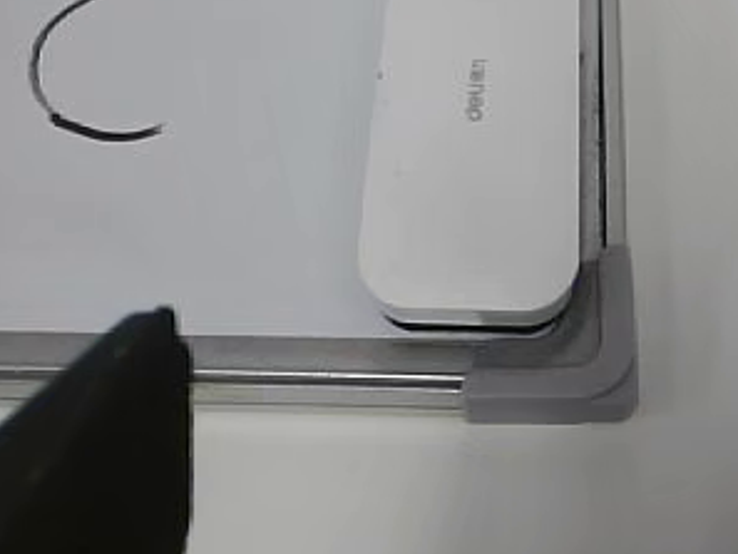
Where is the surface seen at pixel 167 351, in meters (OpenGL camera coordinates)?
(-0.018, -0.006, -0.112)

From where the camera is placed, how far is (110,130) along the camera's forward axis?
0.41m

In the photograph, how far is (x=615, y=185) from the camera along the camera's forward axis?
37.0 cm

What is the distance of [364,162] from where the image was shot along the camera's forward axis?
38.7 cm

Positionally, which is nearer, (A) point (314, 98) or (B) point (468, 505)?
(B) point (468, 505)

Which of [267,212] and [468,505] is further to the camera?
[267,212]

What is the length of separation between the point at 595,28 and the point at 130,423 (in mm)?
322

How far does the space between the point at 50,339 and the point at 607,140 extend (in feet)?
0.58

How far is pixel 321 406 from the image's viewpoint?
0.35m

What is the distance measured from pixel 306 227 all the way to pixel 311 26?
8.1 cm

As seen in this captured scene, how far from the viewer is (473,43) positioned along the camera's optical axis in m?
0.39

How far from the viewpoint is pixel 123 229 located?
0.39 m

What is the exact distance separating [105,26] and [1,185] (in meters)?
0.07

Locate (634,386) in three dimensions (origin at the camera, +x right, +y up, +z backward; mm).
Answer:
(74, -30, -338)

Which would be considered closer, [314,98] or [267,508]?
[267,508]

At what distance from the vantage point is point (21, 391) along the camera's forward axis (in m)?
0.37

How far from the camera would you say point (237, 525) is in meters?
0.34

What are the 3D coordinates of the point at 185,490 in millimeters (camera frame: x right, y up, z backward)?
(-17, -20, -123)

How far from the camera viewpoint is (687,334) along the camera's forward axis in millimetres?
351

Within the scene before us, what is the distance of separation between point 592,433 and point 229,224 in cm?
12.7

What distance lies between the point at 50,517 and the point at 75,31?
362 millimetres
